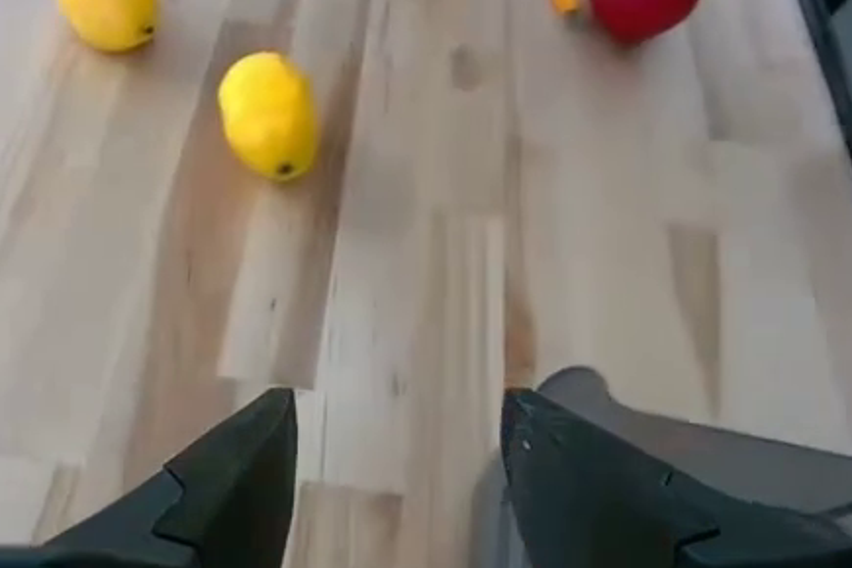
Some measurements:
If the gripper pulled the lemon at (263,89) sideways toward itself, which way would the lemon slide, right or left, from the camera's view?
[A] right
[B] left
A
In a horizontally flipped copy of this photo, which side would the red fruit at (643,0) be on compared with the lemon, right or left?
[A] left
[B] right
A
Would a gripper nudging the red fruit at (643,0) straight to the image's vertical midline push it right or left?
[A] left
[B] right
A
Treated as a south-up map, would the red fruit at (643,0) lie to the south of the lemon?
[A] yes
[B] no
A
